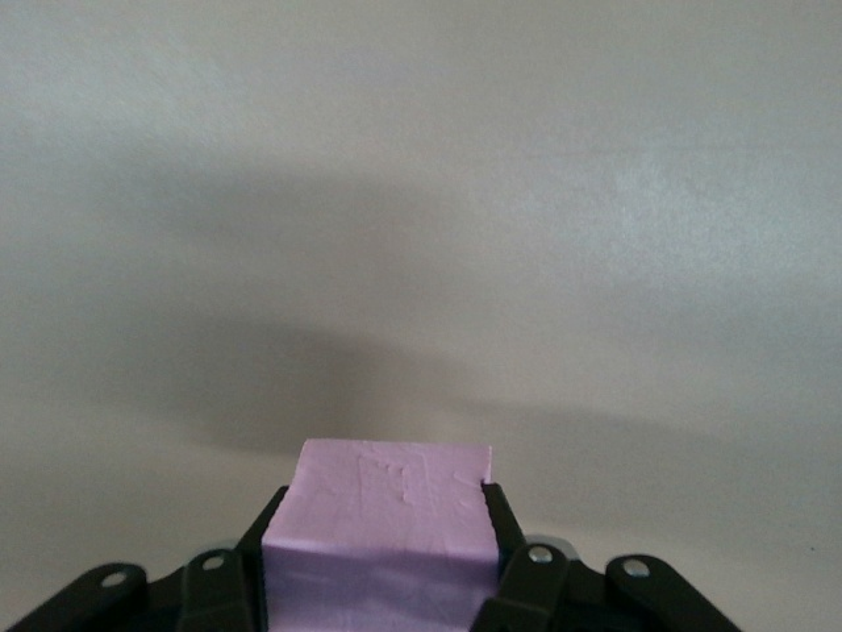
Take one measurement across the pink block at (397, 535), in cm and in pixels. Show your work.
Physical size ≈ 5.6 cm
Opposite edges: (265, 535), (494, 535)
Size in pixels = 494 − 265 = 229 px
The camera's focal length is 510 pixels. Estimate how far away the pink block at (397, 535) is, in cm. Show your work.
Distance from the camera = focal length × physical size ÷ size in pixels = 510 × 5.6 ÷ 229 = 12.5 cm
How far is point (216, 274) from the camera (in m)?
0.269
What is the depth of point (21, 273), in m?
0.275
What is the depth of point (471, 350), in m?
0.270
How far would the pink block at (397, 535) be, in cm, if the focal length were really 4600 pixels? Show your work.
Distance from the camera = focal length × physical size ÷ size in pixels = 4600 × 5.6 ÷ 229 = 112.5 cm
